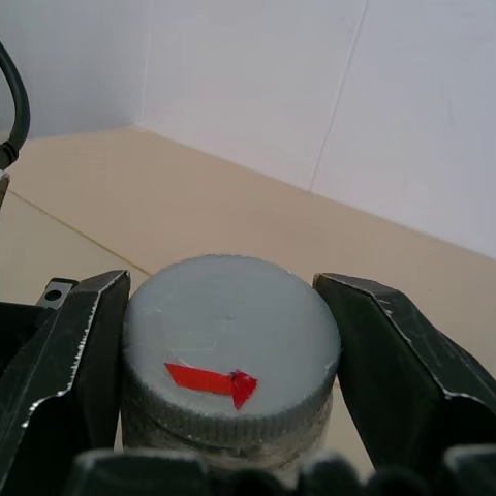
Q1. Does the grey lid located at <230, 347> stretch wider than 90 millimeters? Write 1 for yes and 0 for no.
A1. 0

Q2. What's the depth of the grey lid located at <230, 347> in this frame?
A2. Roughly 79 millimeters

